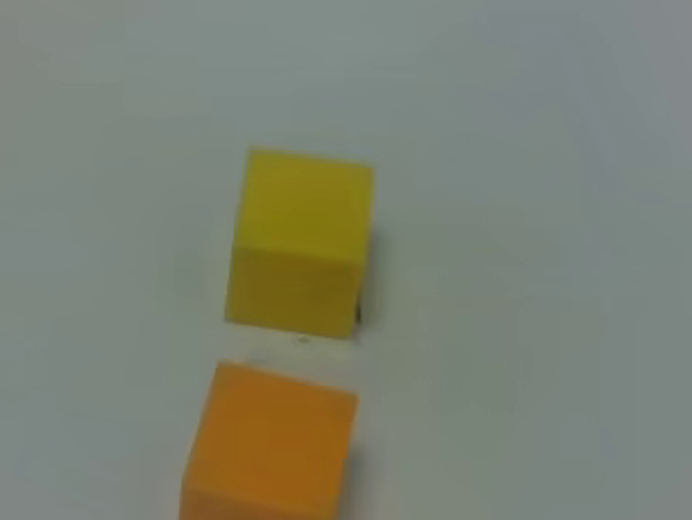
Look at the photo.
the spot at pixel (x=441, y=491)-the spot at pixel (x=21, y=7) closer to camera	the spot at pixel (x=441, y=491)
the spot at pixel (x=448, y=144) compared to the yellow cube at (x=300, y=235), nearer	the yellow cube at (x=300, y=235)
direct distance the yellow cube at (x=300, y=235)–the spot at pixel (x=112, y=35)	144 millimeters
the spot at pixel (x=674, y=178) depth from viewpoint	505 millimeters
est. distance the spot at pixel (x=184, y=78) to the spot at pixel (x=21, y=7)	69 millimeters
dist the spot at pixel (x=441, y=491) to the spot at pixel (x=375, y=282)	79 millimeters
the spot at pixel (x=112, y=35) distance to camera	510 millimeters
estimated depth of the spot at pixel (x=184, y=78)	501 millimeters
